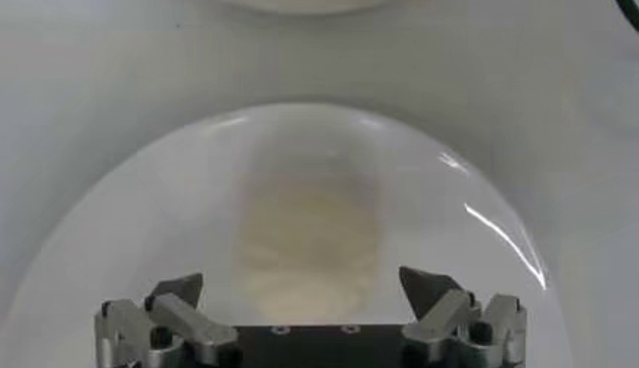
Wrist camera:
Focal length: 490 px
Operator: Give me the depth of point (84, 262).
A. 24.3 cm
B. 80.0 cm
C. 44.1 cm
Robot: A
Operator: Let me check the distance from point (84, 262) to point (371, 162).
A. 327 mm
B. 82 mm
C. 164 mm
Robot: C
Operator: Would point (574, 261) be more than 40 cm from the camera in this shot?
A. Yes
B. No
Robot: B
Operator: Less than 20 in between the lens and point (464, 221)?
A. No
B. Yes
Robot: B
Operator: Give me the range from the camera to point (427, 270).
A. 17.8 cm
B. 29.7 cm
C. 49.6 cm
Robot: B
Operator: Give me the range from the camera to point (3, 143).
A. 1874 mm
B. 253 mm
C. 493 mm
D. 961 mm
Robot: B
